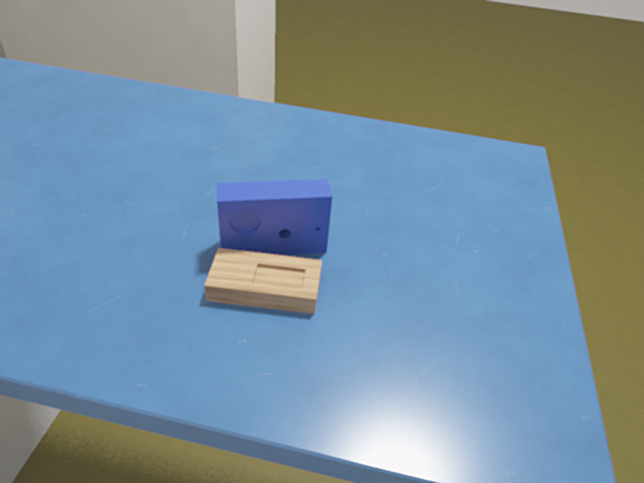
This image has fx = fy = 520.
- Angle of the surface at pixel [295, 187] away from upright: 90°
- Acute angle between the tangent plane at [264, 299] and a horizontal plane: 90°
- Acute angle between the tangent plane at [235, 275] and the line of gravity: 90°
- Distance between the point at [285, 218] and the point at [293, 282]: 6 cm
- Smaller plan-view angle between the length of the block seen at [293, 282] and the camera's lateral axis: 6°
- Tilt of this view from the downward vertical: 49°
